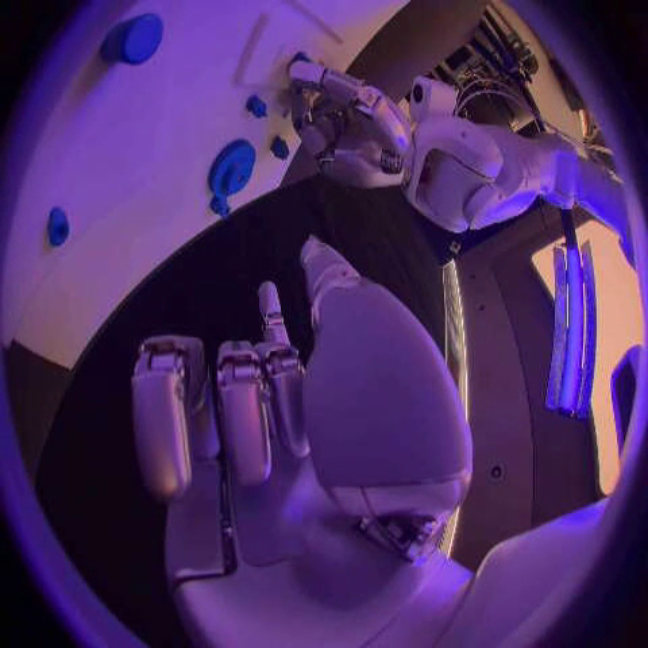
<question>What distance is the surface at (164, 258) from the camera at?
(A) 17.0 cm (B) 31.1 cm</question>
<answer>(A)</answer>
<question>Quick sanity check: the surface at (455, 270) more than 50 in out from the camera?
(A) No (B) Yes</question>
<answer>(B)</answer>
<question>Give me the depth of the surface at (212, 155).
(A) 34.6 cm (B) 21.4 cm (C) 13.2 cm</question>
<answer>(C)</answer>
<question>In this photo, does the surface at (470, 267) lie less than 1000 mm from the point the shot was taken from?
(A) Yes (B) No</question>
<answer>(B)</answer>
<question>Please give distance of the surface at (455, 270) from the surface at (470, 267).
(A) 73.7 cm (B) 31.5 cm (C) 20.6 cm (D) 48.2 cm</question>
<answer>(C)</answer>
